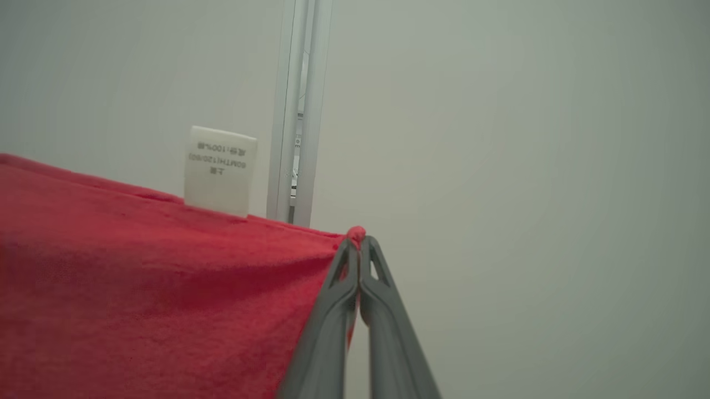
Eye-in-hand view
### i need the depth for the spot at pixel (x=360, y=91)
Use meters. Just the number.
0.428

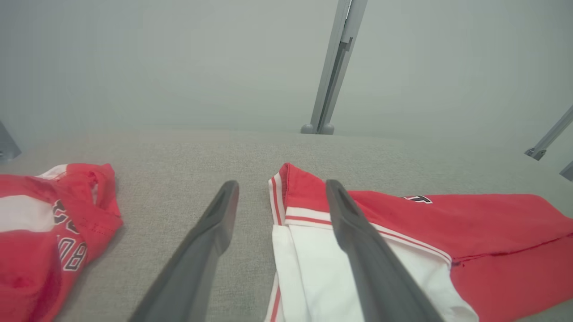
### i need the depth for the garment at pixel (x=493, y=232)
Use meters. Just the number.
0.243

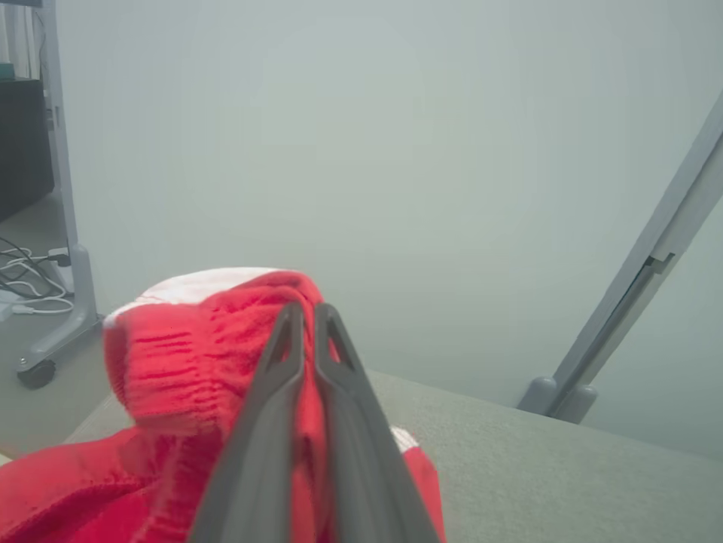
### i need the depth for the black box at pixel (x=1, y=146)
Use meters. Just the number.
1.140

